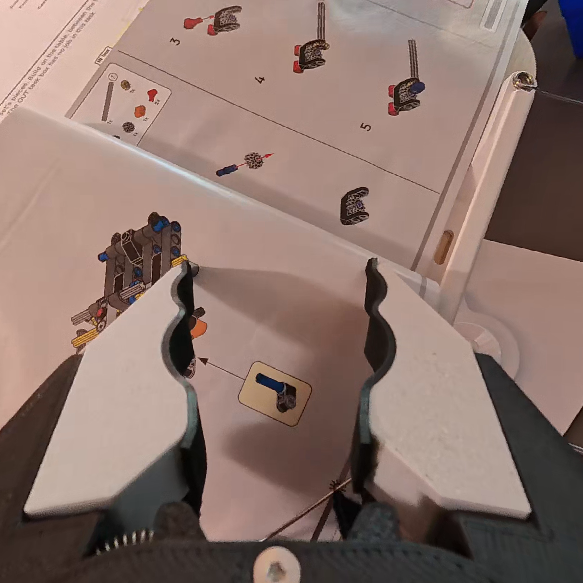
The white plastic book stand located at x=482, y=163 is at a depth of 19.1 centimetres.
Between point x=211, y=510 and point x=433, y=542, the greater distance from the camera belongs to point x=211, y=510.
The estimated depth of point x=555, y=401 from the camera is 27.5 centimetres.
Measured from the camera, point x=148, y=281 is 14.6 centimetres away.
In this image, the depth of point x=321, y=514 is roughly 14.3 centimetres.
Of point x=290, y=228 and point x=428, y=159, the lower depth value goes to point x=290, y=228.
